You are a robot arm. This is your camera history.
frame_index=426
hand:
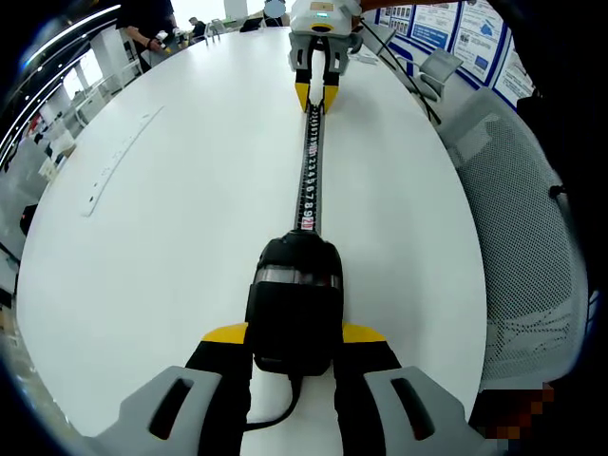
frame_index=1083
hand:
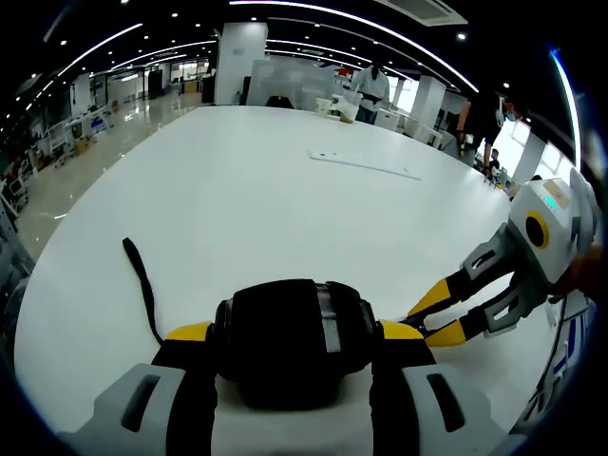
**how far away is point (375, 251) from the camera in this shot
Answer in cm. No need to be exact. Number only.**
23

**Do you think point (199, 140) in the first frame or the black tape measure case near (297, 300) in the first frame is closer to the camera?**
black tape measure case near (297, 300) in the first frame

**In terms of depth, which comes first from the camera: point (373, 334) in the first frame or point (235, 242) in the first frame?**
point (373, 334) in the first frame

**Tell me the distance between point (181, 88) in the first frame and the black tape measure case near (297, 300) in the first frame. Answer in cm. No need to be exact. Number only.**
59

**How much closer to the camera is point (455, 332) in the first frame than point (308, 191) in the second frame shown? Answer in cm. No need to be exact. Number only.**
15

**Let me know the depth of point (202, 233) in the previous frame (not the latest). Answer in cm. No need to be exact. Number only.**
19

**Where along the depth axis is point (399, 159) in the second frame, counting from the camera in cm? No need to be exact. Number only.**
54

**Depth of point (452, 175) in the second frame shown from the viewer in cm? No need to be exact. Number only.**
62

